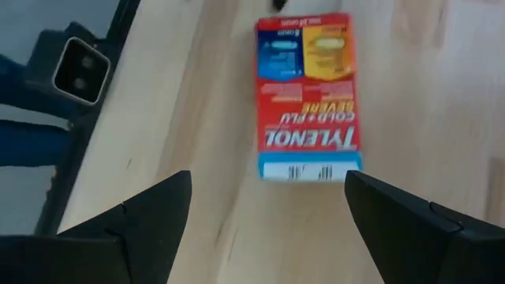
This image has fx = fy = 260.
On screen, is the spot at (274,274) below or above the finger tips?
Below
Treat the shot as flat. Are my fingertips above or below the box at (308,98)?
Below
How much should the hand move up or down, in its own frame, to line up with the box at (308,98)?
2.1 cm up
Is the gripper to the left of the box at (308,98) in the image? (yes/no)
Yes
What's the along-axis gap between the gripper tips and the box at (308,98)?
Approx. 8.4 cm
